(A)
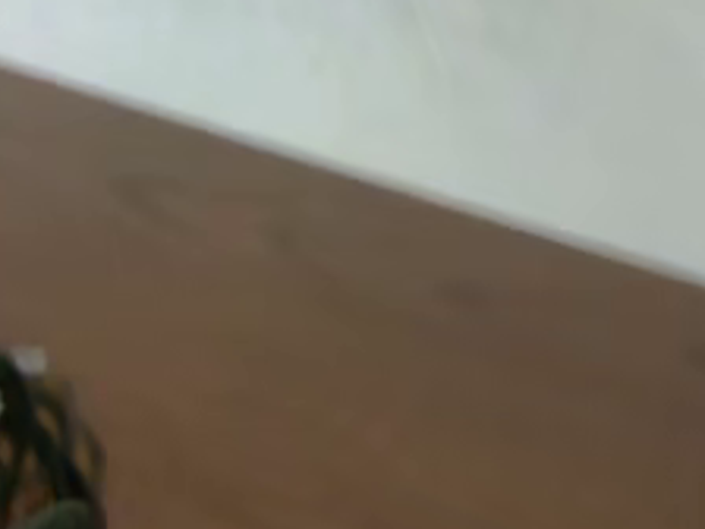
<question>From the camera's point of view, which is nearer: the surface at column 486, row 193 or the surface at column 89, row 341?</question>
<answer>The surface at column 89, row 341 sits closer.</answer>
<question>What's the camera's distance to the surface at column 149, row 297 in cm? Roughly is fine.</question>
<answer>I'd estimate 52 cm.</answer>
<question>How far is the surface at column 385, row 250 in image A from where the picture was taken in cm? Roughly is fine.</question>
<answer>The surface at column 385, row 250 in image A sits about 59 cm away.</answer>
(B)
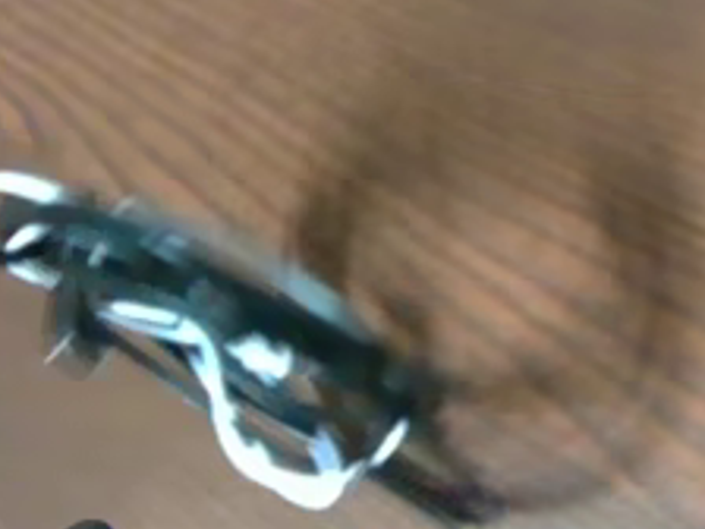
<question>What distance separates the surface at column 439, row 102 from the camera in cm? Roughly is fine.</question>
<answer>It's 40 cm away.</answer>
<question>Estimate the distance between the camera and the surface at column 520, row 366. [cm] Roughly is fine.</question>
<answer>34 cm from the camera.</answer>
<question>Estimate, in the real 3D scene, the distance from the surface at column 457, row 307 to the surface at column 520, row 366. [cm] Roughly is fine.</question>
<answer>About 3 cm, straight-line.</answer>
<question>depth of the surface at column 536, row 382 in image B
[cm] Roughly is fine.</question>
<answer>Roughly 34 cm.</answer>
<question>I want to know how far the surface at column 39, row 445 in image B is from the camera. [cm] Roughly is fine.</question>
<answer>I'd estimate 45 cm.</answer>
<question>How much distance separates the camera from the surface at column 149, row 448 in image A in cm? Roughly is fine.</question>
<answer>Looks like 42 cm.</answer>
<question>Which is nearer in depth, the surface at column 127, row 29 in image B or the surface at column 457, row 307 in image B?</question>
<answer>The surface at column 457, row 307 in image B is nearer.</answer>
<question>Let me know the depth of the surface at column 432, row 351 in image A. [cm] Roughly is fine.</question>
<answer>That's 50 cm.</answer>
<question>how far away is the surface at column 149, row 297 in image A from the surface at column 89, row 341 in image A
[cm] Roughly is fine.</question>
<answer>About 5 cm.</answer>
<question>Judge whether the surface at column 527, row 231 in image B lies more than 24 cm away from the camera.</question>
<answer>yep</answer>
